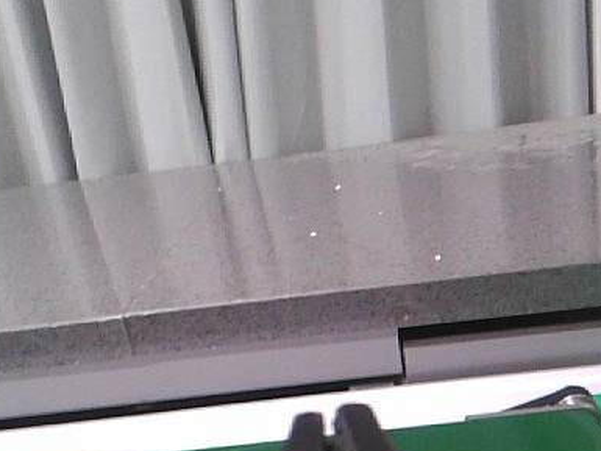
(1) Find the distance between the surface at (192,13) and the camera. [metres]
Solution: The camera is 1.20 metres from the surface at (192,13).
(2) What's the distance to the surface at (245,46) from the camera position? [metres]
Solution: About 1.17 metres from the camera.
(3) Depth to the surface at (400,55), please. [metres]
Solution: 1.17 metres.
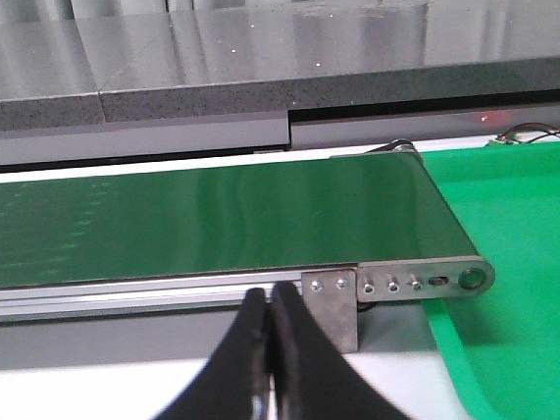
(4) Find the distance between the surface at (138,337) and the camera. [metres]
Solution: The camera is 0.35 metres from the surface at (138,337).
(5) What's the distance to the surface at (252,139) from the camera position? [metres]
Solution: About 0.61 metres from the camera.
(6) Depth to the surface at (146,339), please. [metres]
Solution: 0.35 metres.
